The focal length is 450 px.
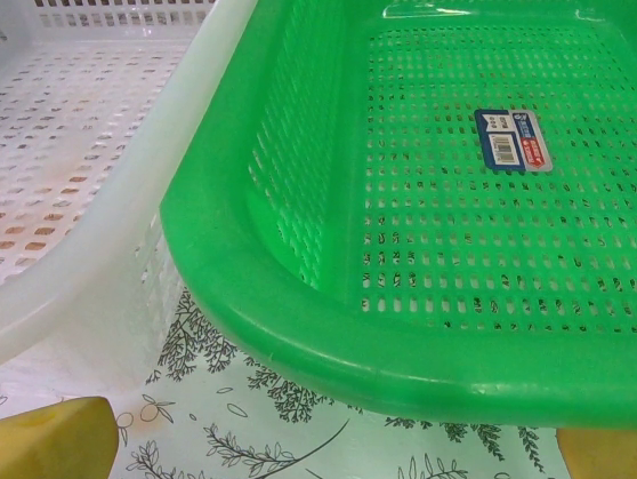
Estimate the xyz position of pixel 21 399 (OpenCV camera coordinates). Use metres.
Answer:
(-0.115, 0.062, 0.173)

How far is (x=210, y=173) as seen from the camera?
10.0cm

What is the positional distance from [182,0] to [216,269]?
32.1 centimetres

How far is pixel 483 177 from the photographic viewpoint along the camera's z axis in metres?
0.231

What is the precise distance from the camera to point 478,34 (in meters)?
0.330

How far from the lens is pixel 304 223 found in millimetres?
175

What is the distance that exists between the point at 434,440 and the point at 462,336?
0.097 meters

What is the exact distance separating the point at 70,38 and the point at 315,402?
1.128ft

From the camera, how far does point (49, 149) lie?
0.880ft

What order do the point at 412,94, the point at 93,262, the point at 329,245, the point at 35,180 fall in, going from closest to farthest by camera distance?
1. the point at 93,262
2. the point at 329,245
3. the point at 35,180
4. the point at 412,94

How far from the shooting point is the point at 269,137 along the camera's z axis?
0.458 feet

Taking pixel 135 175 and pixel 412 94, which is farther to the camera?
pixel 412 94

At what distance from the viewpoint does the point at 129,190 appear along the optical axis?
0.291 feet

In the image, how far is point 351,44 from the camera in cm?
32.0

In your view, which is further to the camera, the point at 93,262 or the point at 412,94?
the point at 412,94

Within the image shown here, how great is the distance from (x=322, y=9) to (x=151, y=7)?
0.547 feet

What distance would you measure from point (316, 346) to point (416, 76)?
26.8 centimetres

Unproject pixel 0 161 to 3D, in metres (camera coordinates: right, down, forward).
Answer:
(-0.185, -0.045, 0.264)

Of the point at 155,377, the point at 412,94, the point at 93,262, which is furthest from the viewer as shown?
the point at 412,94

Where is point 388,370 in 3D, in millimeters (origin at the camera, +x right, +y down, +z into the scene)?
(11, 21, 70)

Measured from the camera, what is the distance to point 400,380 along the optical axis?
0.070m

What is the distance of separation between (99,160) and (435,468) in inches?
9.14

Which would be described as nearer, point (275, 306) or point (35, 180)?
point (275, 306)
